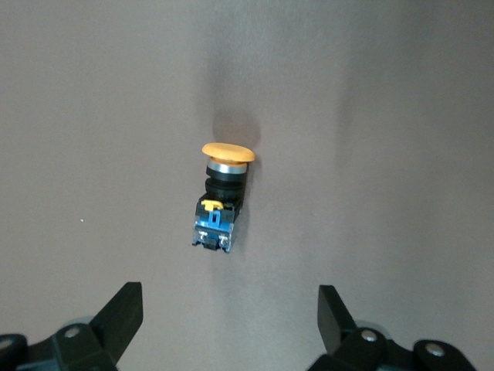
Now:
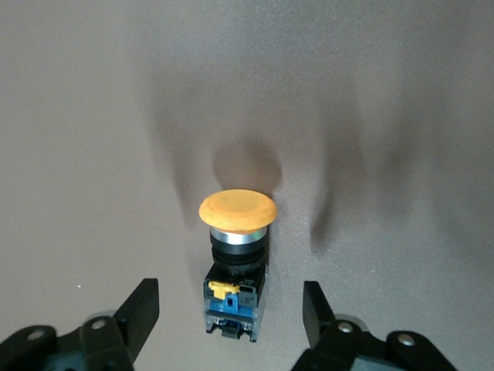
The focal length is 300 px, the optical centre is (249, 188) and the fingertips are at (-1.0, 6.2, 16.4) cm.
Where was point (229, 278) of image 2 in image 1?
[216, 199]
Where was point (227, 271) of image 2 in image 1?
[215, 194]
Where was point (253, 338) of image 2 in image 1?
[228, 249]
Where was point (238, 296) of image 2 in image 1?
[221, 213]
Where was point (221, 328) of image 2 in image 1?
[204, 243]
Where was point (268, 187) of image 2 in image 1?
[250, 145]
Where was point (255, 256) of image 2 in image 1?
[237, 186]
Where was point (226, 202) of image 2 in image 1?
[221, 146]
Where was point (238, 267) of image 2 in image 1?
[224, 192]
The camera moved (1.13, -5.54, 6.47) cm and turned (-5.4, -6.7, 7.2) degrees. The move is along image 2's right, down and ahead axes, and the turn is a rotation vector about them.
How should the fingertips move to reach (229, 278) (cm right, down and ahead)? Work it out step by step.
In image 1: (216, 199)
Lens distortion: small
Corrected for the turn = (216, 199) rotated by (5.4, 6.7, -7.2) degrees = (251, 173)
Disparity in y = 173 - 278 = -105 px
Pixels from centre = 173 - 188 = -15 px
Depth = (focal length * move down - pixels from centre * move ahead) / disparity = (300 * (-5.54) - (-15) * 6.47) / (-105) = (-1662 - (-97.05)) / (-105) = -1564.95 / (-105) = 14.9 cm
Right of the camera = (x - centre x) * depth / focal length = (229 - 249) * 14.9 / 300 = -1.0 cm
Down from the camera = (y - centre y) * depth / focal length = (278 - 188) * 14.9 / 300 = 4.5 cm
Offset = (right, down, depth) - fingertips = (-1.0, 4.5, 14.9) - (-1.0, 6.2, 16.4) = (0.0, -1.7, -1.5) cm
Would the fingertips close on that exact spot? no
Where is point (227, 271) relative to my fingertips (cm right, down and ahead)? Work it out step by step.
In image 1: (215, 194)
Lens distortion: small
Corrected for the turn = (215, 194) rotated by (5.4, 6.7, -7.2) degrees = (249, 168)
Disparity in y = 168 - 271 = -103 px
Pixels from centre = 168 - 188 = -20 px
Depth = (focal length * move down - pixels from centre * move ahead) / disparity = (300 * (-5.54) - (-20) * 6.47) / (-103) = (-1662 - (-129.4)) / (-103) = -1532.6 / (-103) = 14.9 cm
Right of the camera = (x - centre x) * depth / focal length = (227 - 249) * 14.9 / 300 = -1.1 cm
Down from the camera = (y - centre y) * depth / focal length = (271 - 188) * 14.9 / 300 = 4.1 cm
Offset = (right, down, depth) - fingertips = (-1.1, 4.1, 14.9) - (-1.0, 6.2, 16.4) = (-0.1, -2.1, -1.5) cm
Would the fingertips close on that exact spot? no
